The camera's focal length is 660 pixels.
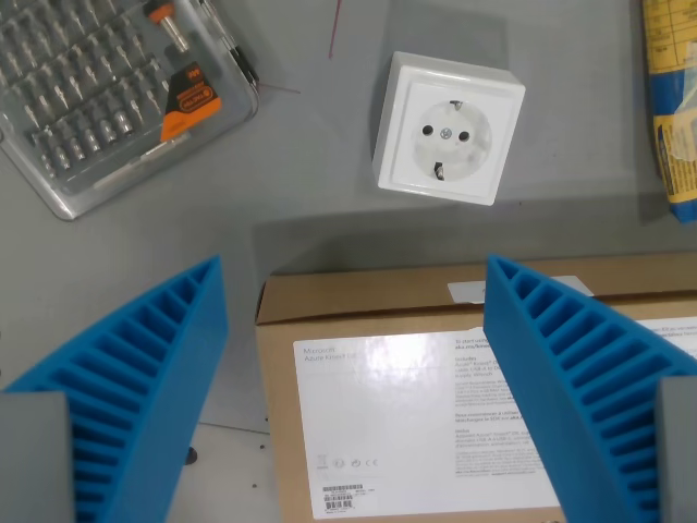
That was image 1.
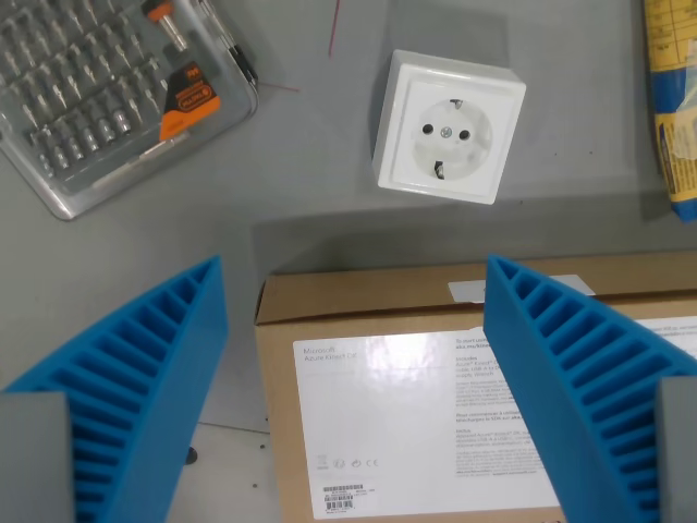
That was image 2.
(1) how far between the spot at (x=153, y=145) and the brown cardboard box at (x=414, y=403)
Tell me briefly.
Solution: I get 7.9 in.
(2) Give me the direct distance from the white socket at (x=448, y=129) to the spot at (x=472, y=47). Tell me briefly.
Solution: Roughly 2.0 in.
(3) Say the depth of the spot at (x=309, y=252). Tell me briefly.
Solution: I'd say 15.7 in.
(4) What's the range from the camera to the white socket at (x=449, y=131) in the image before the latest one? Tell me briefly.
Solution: Close to 13.2 in.
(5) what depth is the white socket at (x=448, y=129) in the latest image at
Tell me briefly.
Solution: Maybe 13.1 in.
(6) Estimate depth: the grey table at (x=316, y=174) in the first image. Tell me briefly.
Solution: Close to 14.9 in.
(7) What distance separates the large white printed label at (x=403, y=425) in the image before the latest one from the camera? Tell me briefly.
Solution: Its depth is about 14.8 in.
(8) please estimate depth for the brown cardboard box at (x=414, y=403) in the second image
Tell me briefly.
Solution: Around 14.5 in.
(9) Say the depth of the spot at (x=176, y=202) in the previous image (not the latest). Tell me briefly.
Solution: Approximately 15.2 in.
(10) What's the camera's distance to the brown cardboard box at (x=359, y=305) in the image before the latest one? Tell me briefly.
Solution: 14.0 in.
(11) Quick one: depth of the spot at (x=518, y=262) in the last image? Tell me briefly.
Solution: About 15.7 in from the camera.
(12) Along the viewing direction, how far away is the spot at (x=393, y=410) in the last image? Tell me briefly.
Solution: It's about 14.6 in away.
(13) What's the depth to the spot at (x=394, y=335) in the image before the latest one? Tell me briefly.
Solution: It's roughly 13.9 in from the lens.
